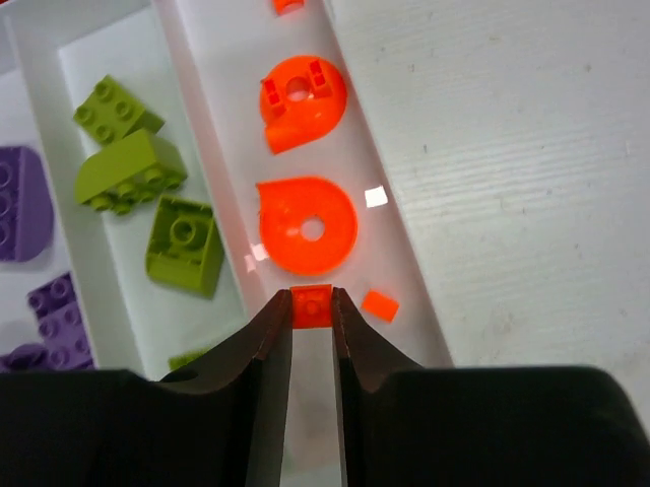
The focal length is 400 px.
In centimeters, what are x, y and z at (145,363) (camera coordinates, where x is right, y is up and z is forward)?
(-10.0, -6.5, 21.9)

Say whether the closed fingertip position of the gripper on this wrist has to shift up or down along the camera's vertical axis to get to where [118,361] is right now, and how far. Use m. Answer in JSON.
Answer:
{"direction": "down", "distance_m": 0.040}

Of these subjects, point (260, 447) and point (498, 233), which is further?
point (498, 233)

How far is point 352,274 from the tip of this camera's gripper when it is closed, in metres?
0.059

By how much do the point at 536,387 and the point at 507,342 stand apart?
0.179 metres

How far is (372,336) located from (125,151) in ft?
0.526

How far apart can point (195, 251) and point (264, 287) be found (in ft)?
0.129

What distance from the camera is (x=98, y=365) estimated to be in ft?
0.629

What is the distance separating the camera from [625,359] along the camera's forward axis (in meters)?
0.185

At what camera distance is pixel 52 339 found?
20.8 centimetres

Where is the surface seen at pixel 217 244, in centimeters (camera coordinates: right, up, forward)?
(-5.5, 0.1, 20.1)

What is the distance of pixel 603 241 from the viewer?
0.189 m

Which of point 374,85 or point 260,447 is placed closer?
point 260,447

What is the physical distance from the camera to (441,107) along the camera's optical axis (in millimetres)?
206

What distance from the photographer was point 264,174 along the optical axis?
214mm

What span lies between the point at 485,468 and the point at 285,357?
0.088m

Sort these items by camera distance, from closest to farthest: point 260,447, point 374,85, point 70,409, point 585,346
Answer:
point 70,409 < point 260,447 < point 585,346 < point 374,85

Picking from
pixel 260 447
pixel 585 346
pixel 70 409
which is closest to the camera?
pixel 70 409

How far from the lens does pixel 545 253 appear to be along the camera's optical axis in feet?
0.634

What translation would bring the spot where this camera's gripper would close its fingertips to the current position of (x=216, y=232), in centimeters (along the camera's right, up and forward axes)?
(-4.9, 2.6, 4.8)

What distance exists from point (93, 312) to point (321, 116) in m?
0.151

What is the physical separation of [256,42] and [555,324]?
213 mm

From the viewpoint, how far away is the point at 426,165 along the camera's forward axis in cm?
20.5

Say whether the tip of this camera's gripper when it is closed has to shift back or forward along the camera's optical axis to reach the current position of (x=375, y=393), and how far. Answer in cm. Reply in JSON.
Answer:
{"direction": "back", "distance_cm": 11.1}

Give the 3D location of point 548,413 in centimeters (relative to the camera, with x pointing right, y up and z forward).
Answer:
(1.7, -1.3, 3.1)

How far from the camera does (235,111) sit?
0.219 metres

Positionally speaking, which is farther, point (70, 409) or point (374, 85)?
point (374, 85)
